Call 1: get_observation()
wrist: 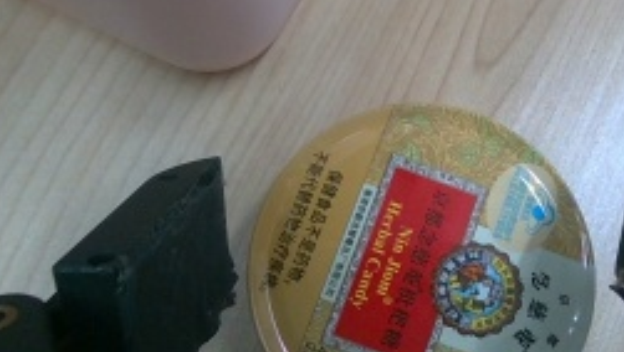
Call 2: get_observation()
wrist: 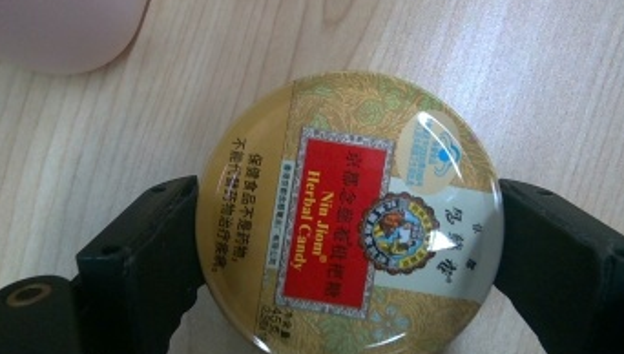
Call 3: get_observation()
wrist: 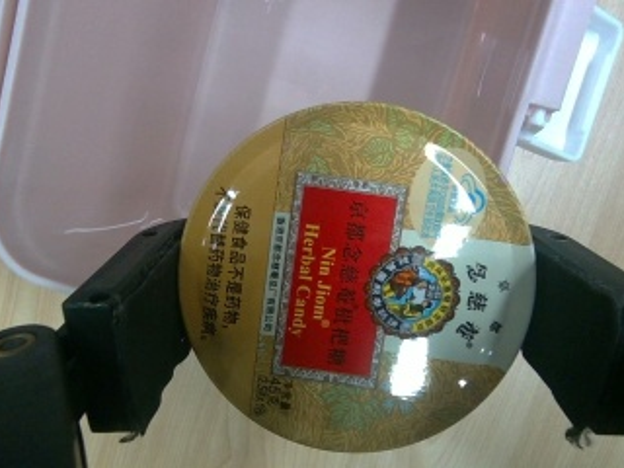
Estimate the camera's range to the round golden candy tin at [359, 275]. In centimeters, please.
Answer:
8.1 cm.
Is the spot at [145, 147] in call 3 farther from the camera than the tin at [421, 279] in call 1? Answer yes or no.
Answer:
Yes.
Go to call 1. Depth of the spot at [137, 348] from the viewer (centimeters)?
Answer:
6.9 cm.
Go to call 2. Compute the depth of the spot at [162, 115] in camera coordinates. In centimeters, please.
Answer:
11.4 cm.
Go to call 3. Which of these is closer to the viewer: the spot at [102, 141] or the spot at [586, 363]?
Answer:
The spot at [586, 363].
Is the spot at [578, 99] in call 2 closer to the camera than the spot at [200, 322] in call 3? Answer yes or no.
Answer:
No.
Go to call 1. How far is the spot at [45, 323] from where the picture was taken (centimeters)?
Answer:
6.6 cm.
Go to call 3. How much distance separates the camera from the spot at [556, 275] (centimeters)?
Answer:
7.9 cm.
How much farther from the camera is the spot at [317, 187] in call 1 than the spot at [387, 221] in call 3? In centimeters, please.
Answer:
3.1 cm.
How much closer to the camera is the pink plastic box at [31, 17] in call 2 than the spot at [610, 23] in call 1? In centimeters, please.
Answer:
5.4 cm.
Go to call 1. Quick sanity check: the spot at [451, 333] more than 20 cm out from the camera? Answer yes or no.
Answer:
No.
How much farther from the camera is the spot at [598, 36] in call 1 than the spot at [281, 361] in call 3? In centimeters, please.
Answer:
5.3 cm.
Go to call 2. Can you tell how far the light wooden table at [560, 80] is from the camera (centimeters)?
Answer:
11.2 cm.
